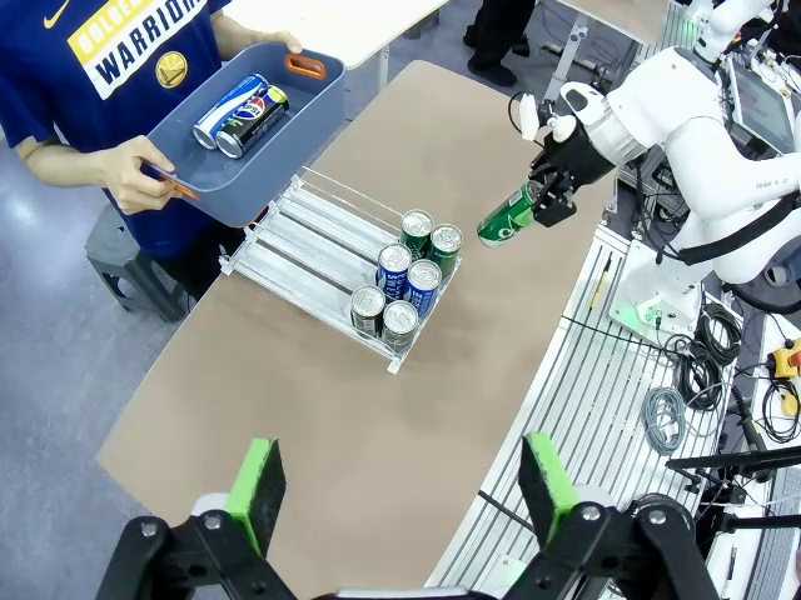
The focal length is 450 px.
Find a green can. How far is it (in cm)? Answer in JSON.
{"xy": [513, 215], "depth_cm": 65.1}
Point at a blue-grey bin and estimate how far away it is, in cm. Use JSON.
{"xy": [232, 188], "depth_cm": 51.8}
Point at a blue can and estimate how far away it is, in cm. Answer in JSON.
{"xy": [396, 256], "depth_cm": 68.0}
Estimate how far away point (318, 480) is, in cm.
68.0
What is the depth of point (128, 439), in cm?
67.1
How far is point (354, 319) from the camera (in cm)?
70.1
